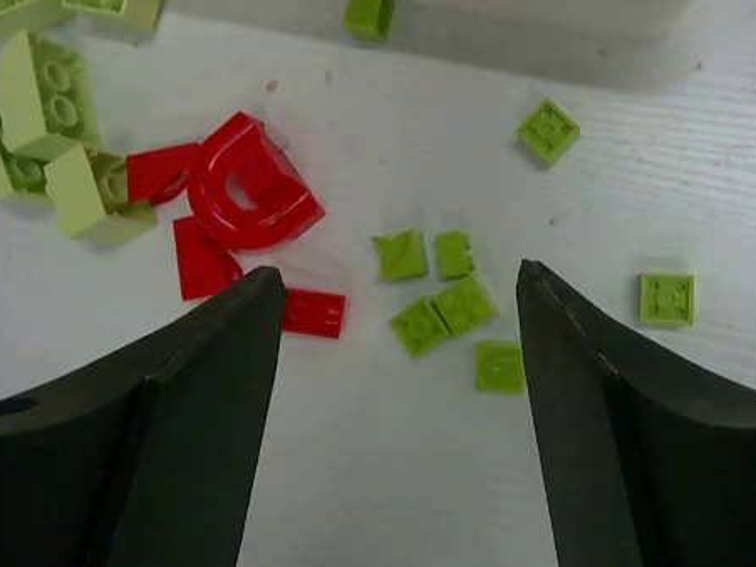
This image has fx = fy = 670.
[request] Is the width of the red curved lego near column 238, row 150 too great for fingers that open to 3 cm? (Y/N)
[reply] Y
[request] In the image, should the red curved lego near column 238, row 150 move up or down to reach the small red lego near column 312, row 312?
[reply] down
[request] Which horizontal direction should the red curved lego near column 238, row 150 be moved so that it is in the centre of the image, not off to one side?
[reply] right
